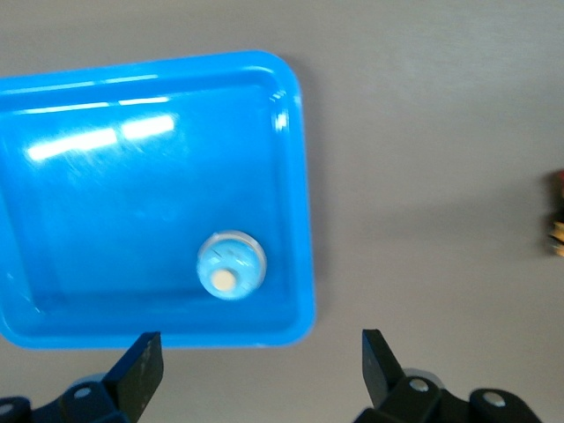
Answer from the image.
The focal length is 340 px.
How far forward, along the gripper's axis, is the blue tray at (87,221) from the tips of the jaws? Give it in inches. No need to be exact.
Roughly 7 inches.
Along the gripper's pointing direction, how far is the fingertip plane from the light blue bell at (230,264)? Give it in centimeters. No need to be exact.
Something like 14 centimeters.
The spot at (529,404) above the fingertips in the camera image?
No.
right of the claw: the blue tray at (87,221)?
no
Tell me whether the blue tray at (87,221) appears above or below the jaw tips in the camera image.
In the camera image, the blue tray at (87,221) is above the jaw tips.
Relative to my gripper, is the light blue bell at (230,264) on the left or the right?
Left, that's it.
